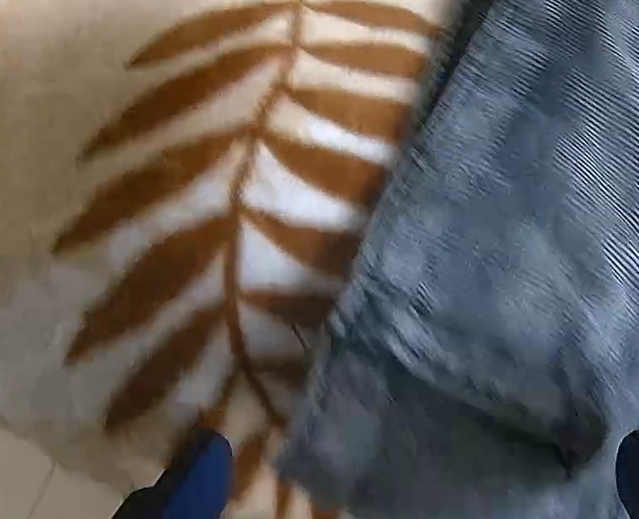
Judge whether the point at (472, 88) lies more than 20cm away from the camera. no
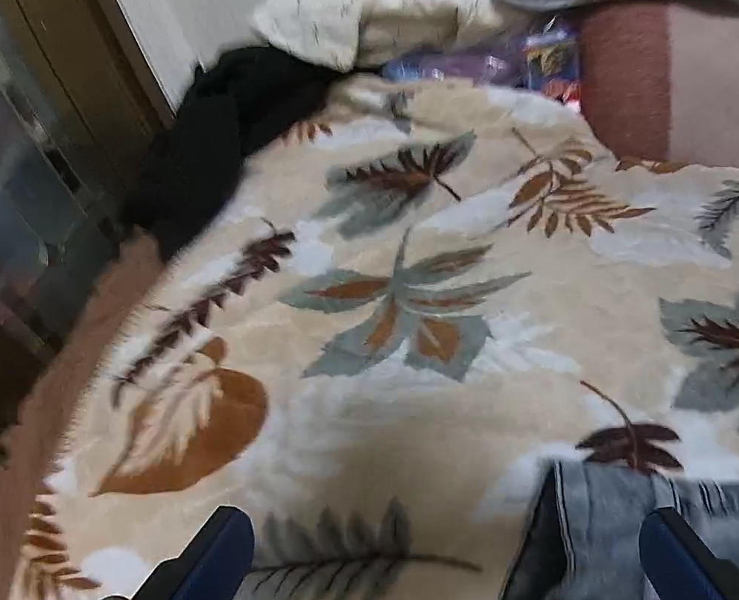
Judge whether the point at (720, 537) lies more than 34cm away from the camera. no
